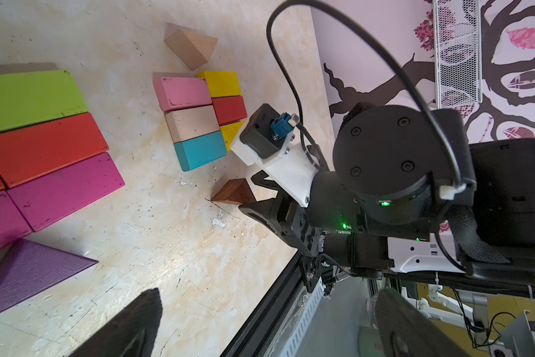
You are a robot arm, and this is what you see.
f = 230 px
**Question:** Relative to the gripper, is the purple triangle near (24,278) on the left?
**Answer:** yes

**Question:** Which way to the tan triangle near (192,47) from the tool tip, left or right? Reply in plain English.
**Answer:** Relative to the gripper, the tan triangle near (192,47) is on the left.

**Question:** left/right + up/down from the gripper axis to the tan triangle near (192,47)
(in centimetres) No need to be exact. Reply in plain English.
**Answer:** To center the tan triangle near (192,47) on the tool axis, the gripper moves 8 cm left and 9 cm up.

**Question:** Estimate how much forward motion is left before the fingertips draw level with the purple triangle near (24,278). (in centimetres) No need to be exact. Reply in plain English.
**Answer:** Ignoring sideways offset, the purple triangle near (24,278) is ahead of the fingertips along the gripper's axis by 3 cm.

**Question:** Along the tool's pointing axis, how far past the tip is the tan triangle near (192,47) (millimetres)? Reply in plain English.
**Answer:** Depth-wise, along the approach, the tan triangle near (192,47) lies in front of the fingers by 216 mm.

